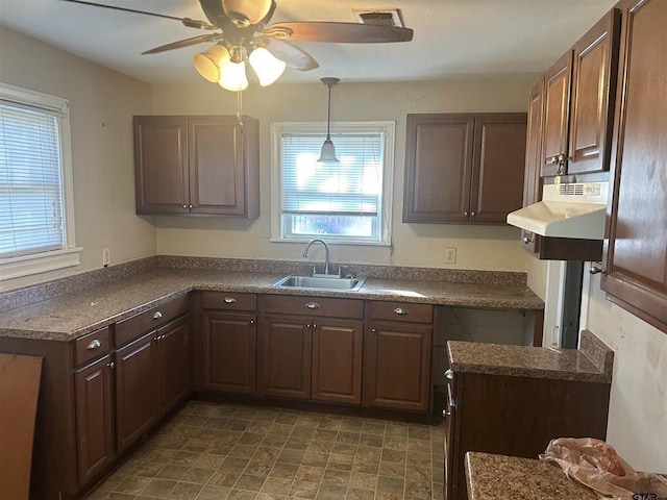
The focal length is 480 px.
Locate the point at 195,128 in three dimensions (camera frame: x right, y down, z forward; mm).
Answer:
(-1001, -881, 3496)

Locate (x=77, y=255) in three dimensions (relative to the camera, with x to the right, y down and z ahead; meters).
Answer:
(-1.62, 0.04, 3.04)

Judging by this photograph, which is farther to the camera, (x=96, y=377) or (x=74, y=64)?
(x=74, y=64)

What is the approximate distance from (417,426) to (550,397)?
144 centimetres

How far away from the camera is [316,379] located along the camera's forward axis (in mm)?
3277

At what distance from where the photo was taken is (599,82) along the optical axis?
4.95 feet

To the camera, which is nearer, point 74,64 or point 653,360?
point 653,360

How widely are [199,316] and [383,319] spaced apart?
127 cm

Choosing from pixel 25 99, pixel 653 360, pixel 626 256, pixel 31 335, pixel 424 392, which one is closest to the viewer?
pixel 626 256

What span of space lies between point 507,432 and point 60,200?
9.00 feet

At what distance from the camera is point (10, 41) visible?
8.21 ft

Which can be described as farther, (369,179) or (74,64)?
(369,179)

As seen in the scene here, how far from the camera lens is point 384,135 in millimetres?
3580

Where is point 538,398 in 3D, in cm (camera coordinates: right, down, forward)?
(83, 60, 195)

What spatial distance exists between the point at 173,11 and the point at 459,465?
2.34 meters

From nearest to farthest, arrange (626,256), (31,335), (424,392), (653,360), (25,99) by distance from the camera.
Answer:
(626,256), (653,360), (31,335), (25,99), (424,392)

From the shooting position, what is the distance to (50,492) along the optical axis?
2.29 m

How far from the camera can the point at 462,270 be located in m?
3.57

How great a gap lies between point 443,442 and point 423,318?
77 cm

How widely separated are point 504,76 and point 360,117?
104 centimetres

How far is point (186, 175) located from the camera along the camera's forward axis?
3.55m

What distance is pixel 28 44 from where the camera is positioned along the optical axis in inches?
103

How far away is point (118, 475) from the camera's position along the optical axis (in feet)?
8.52
